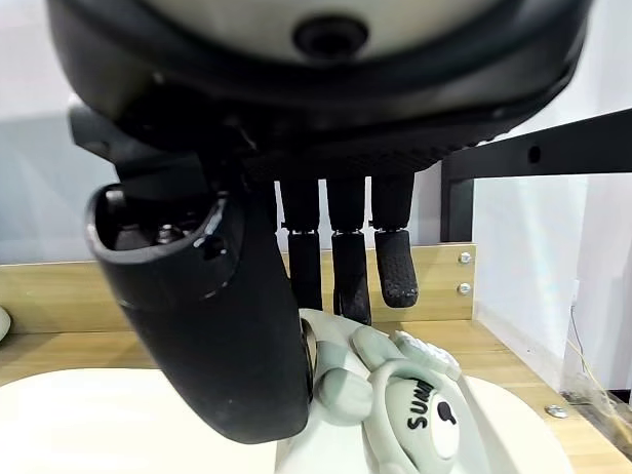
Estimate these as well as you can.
**Pixel (276, 420) or pixel (137, 42), which one's closer?**
Pixel (137, 42).

**Give the depth of pixel (504, 397) relative to the camera.**
5.0 in.

**What's the range from the camera to pixel (399, 108)?**
2.3 in.

**What is the distance between the camera and pixel (477, 442)?**
3.6 in.

**How long would a straight line from pixel (137, 42) to pixel (477, 442) be?**
5.0 in.

